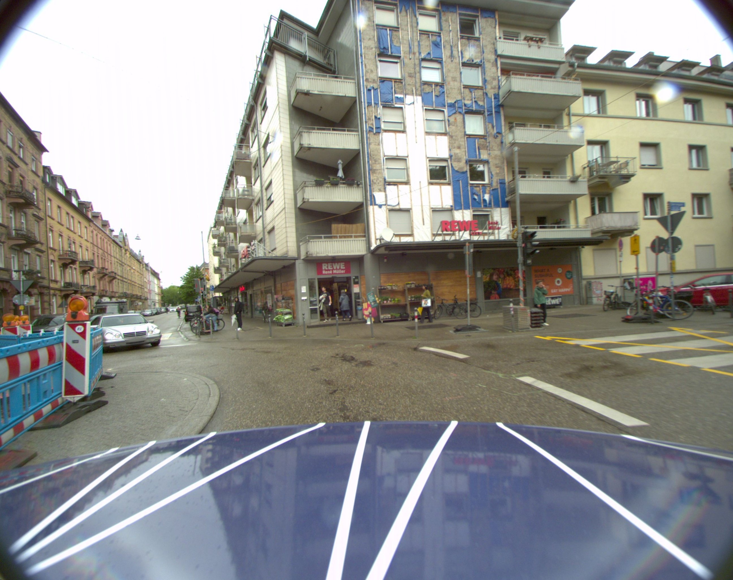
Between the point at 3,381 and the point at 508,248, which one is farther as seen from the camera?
the point at 508,248

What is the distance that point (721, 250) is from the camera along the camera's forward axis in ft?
56.9

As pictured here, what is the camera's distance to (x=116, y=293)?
47462 mm

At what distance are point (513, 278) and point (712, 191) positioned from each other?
16.3 m

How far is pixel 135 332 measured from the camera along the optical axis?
1016 centimetres

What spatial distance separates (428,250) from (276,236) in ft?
27.8

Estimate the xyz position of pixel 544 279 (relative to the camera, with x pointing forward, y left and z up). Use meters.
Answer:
(14.73, -10.09, 0.76)

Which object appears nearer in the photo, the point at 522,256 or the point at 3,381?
the point at 3,381

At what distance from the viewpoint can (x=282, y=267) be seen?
14.4 m

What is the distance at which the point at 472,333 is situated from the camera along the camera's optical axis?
27.7 ft

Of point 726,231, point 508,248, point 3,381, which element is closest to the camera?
point 3,381

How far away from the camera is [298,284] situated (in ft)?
44.0

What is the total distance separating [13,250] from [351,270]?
29255 mm

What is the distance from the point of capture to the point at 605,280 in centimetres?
1563

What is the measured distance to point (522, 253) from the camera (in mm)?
8558

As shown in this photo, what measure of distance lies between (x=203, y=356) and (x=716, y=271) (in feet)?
99.3

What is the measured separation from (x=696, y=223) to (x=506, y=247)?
52.0 ft

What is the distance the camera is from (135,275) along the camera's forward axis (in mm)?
70764

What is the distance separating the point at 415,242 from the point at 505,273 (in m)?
5.45

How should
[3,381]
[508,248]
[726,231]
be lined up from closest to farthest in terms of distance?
[3,381], [508,248], [726,231]

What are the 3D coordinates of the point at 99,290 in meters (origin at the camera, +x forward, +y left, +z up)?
(40.62, 42.39, 0.44)

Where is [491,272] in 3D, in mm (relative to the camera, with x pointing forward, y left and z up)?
(14166, -6772, 1119)
